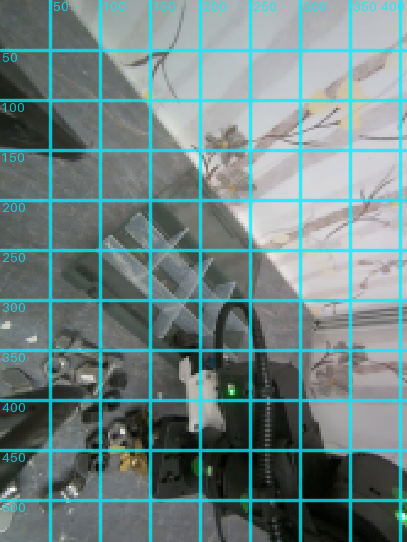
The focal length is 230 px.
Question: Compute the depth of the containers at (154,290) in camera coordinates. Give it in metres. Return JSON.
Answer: {"result_m": 0.361}

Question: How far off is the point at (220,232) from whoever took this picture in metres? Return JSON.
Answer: {"result_m": 0.574}

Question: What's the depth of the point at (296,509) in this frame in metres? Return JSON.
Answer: {"result_m": 0.151}

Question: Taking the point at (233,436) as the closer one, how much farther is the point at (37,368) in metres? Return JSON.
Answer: {"result_m": 0.074}

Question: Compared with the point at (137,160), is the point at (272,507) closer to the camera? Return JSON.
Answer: {"result": true}

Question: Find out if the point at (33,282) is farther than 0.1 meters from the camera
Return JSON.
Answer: {"result": true}

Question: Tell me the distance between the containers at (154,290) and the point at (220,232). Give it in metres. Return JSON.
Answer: {"result_m": 0.273}

